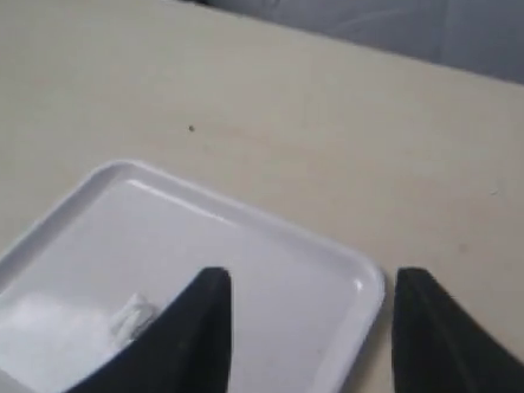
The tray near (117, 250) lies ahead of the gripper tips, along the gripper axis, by 28.1 centimeters.
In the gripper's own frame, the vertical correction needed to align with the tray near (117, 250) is 14.6 centimeters down.
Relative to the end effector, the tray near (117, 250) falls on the left.
